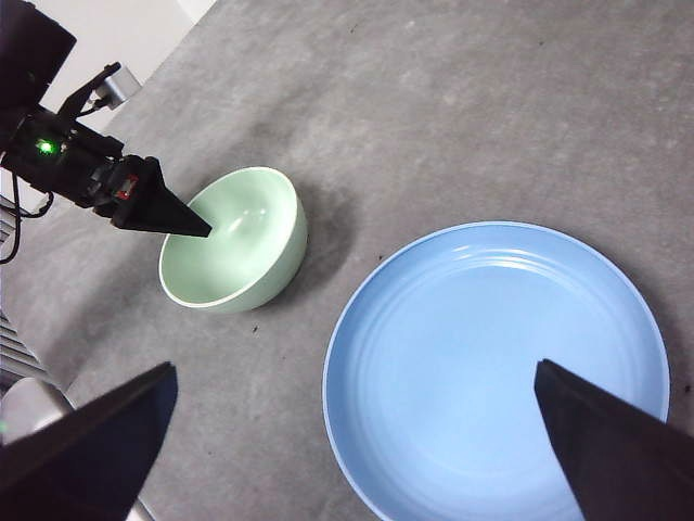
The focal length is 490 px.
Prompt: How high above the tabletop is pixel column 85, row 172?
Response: approximately 0.142 metres

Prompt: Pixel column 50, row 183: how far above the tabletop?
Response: approximately 0.154 metres

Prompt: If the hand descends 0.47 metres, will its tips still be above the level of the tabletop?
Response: no

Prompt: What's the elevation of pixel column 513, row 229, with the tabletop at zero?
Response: approximately 0.022 metres

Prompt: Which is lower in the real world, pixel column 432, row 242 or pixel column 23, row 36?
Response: pixel column 432, row 242

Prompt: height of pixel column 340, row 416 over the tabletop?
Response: approximately 0.018 metres

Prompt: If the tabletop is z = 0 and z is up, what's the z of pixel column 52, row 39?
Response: approximately 0.213 metres

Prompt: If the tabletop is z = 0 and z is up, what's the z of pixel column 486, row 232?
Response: approximately 0.021 metres

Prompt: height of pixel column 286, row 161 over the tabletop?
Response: approximately 0.000 metres

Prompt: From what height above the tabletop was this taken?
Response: approximately 0.305 metres

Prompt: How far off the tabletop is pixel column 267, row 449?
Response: approximately 0.000 metres

